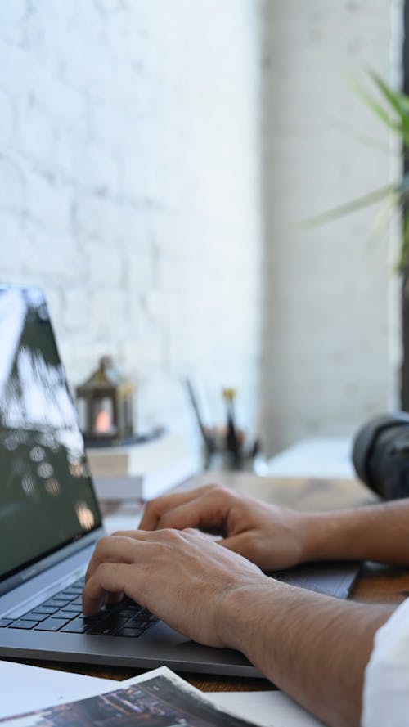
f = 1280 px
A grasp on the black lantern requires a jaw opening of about 0.08 meters.
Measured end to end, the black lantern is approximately 0.13 meters.
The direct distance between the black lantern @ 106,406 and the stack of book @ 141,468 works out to 0.16 meters.
